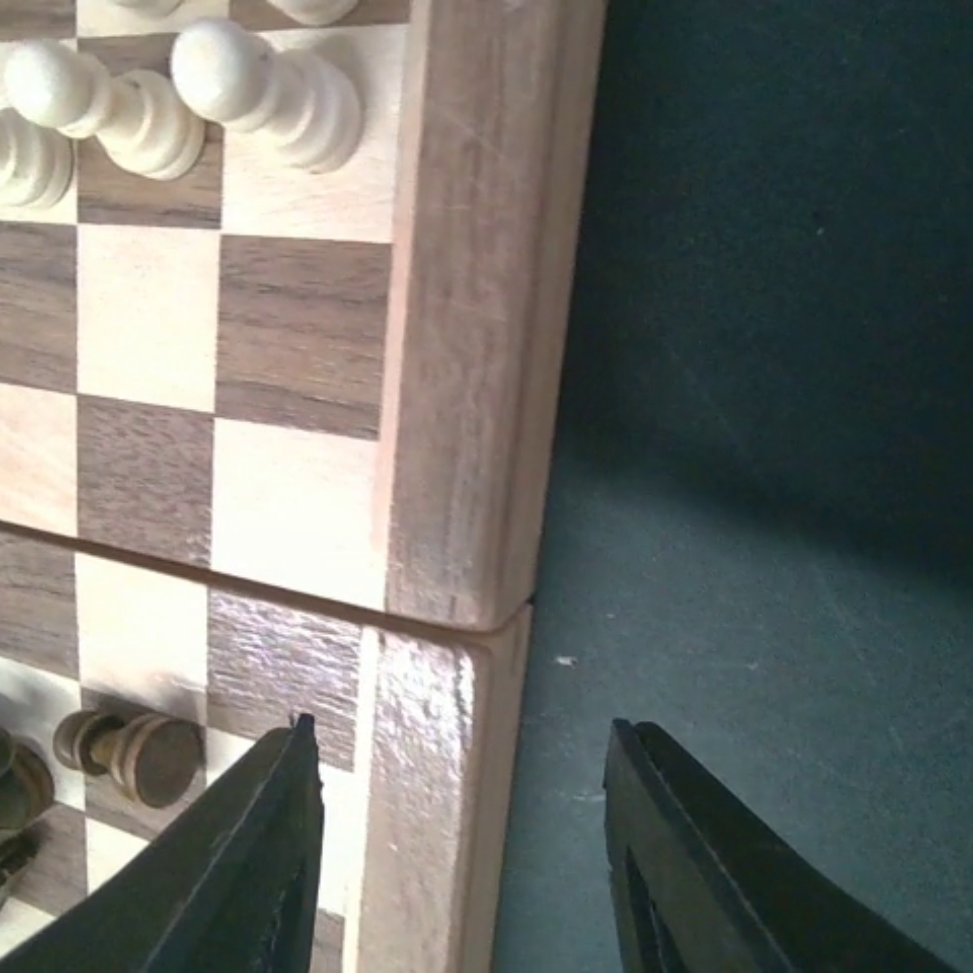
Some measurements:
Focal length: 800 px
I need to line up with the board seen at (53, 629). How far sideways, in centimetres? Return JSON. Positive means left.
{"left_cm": 8.0}
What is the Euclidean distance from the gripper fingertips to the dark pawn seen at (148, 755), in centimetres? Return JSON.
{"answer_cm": 7.0}
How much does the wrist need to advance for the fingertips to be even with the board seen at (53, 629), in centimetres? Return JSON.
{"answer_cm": 5.5}
